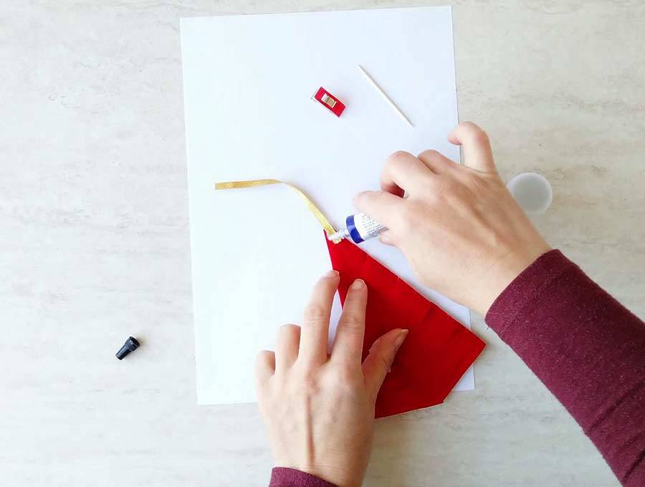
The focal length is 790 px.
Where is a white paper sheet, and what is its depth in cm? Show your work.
Pixel: (302, 153)
Opposite edges: (198, 399), (368, 10)
Size in the image = sqrt((368 - 198)^2 + (399 - 10)^2) = 425 px
True size: about 32.9 cm
Distance from the camera = focal length * true size / size in the image = 790 * 32.9 / 425 = 61.2 cm
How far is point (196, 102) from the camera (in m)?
0.616
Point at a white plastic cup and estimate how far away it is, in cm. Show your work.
Pixel: (531, 192)
Opposite edges: (513, 177), (548, 206)
Size in the image = sqrt((548 - 513)^2 + (206 - 177)^2) = 45 px
True size: about 3.5 cm
Distance from the camera = focal length * true size / size in the image = 790 * 3.5 / 45 = 61.4 cm
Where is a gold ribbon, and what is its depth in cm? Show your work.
Pixel: (295, 189)
Opposite edges: (215, 183), (340, 240)
Size in the image = sqrt((340 - 215)^2 + (240 - 183)^2) = 137 px
True size: about 10.5 cm
Distance from the camera = focal length * true size / size in the image = 790 * 10.5 / 137 = 60.5 cm
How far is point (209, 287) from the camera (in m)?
0.613
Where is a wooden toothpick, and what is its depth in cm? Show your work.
Pixel: (385, 96)
Opposite edges: (357, 64), (413, 127)
Size in the image = sqrt((413 - 357)^2 + (127 - 64)^2) = 84 px
True size: about 6.5 cm
Distance from the camera = focal length * true size / size in the image = 790 * 6.5 / 84 = 61.1 cm
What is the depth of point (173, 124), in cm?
61.7
